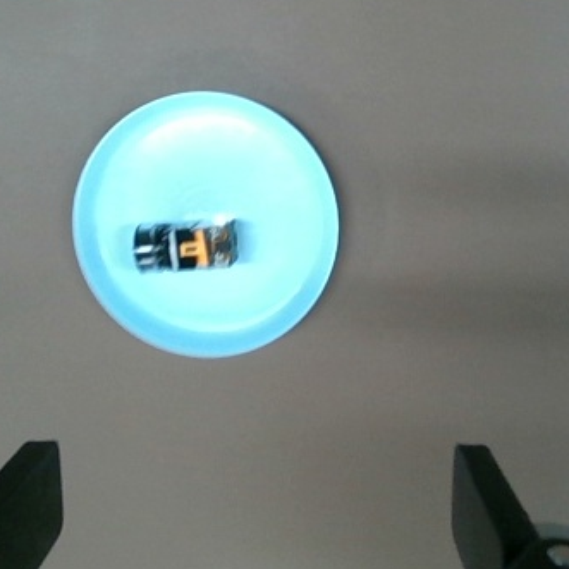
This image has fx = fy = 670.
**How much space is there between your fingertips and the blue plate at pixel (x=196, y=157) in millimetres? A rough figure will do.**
Approximately 331 mm.

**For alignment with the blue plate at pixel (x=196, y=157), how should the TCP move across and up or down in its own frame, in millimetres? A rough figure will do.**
62 mm to the left / 86 mm up.

